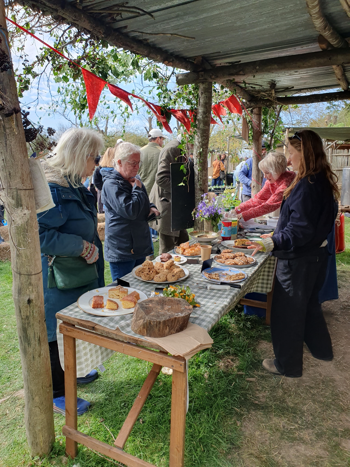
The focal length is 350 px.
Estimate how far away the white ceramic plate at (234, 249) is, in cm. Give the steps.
Opposite edges: (221, 241), (251, 253)
Actual size ≈ 26.4 cm
Apparent size = √((251 - 221)² + (253 - 241)²) = 32 px
Distance = focal length × actual size / apparent size = 350 × 26.4 / 32 = 288.8 cm
